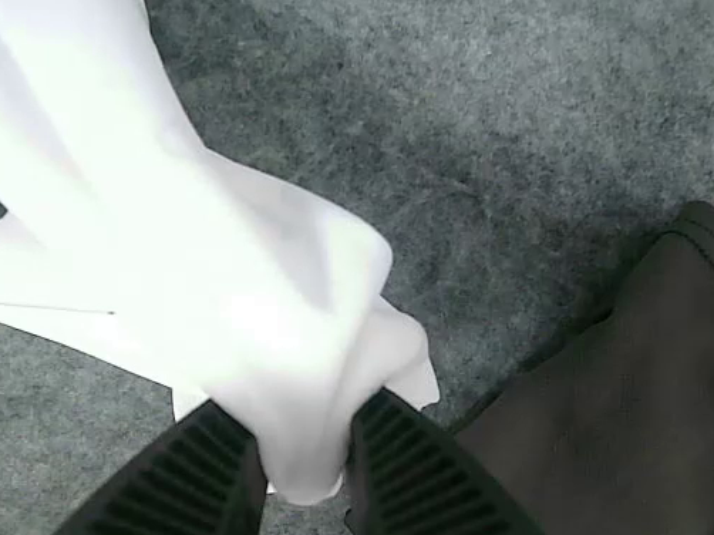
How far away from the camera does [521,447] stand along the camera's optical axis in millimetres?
218

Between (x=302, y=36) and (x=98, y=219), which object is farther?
(x=302, y=36)

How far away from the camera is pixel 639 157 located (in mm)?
235

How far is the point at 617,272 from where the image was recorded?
241mm

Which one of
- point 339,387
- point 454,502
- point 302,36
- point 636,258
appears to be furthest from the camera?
point 636,258

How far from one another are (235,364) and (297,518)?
14.4 cm

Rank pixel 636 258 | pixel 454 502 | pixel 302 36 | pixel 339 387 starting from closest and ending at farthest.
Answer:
pixel 454 502 → pixel 339 387 → pixel 302 36 → pixel 636 258

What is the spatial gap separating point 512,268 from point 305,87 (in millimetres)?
98

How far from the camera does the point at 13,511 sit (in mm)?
224

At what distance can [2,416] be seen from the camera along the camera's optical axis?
0.714 ft

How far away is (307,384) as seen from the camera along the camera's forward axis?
116 millimetres

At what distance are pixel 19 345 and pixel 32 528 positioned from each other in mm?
67

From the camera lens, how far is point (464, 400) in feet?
0.793

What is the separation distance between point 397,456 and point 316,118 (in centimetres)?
14.1

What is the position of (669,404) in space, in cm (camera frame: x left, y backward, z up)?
(-10.5, -21.5, -4.6)

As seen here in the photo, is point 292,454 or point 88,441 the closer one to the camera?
point 292,454

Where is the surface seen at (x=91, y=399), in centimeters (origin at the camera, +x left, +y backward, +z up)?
(9.1, -22.1, -4.5)

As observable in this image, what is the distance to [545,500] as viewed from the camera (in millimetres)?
222

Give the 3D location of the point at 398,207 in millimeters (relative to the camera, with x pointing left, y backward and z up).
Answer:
(-15, -225, 21)

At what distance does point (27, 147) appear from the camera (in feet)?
0.412

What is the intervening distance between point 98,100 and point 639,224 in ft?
0.633

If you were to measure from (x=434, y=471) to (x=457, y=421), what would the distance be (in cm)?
14.9

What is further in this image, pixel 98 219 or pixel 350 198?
pixel 350 198
